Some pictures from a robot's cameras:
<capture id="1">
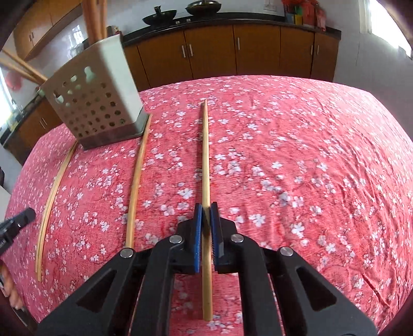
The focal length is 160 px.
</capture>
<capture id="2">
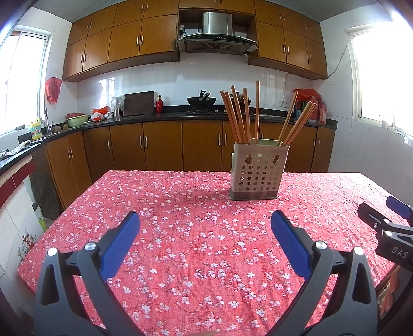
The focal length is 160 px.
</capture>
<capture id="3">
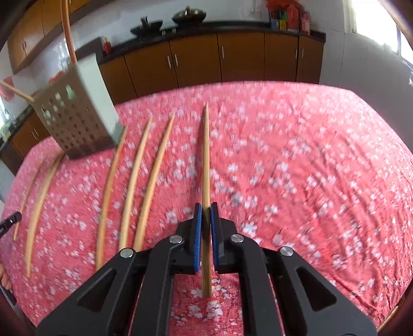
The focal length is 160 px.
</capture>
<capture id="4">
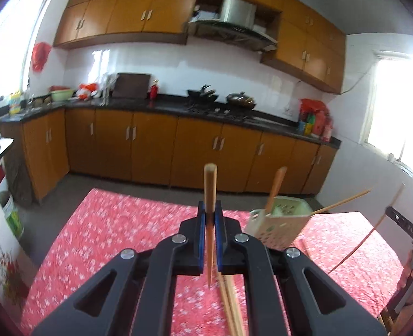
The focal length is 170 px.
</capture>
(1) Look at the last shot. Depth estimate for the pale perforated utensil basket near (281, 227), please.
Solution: Roughly 301mm from the viewpoint.
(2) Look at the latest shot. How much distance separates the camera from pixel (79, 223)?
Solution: About 309mm from the camera.
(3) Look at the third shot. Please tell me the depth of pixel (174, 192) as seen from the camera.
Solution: Depth: 156mm.
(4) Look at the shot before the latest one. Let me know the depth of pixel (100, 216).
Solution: I'd estimate 141mm.
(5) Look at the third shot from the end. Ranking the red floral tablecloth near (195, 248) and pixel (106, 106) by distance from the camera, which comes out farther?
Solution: Pixel (106, 106) sits farther back.
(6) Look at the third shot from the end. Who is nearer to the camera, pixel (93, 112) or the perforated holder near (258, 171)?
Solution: Looks like the perforated holder near (258, 171).
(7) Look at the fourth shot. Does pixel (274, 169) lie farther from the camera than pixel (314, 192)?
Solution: No
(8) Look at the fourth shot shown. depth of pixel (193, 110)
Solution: Its depth is about 1412mm.
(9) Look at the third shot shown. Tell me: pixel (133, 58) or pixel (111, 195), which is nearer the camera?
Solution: It looks like pixel (111, 195) is nearer.
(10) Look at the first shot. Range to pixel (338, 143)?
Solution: I'd estimate 157mm.
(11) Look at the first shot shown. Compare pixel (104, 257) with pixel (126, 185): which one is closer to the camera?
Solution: Pixel (104, 257) is nearer.
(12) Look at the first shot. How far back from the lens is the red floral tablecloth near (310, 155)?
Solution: I'd say 152mm.
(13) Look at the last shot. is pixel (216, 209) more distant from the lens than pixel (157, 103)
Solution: No
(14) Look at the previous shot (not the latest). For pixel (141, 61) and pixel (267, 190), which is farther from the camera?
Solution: Pixel (141, 61) lies farther out.
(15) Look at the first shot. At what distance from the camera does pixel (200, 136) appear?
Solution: The depth is 190mm.
